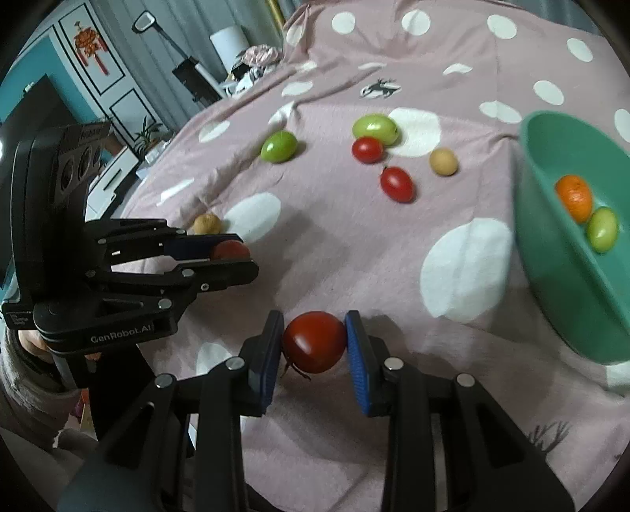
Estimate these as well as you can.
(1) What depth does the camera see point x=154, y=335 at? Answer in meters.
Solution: 0.091 meters
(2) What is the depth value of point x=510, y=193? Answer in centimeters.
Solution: 12.5 centimeters
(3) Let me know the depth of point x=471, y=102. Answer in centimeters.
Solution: 24.8 centimeters
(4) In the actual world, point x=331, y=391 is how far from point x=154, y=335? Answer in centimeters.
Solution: 9.2 centimeters
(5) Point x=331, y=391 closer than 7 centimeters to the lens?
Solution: No
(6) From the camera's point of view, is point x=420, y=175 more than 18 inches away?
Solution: No
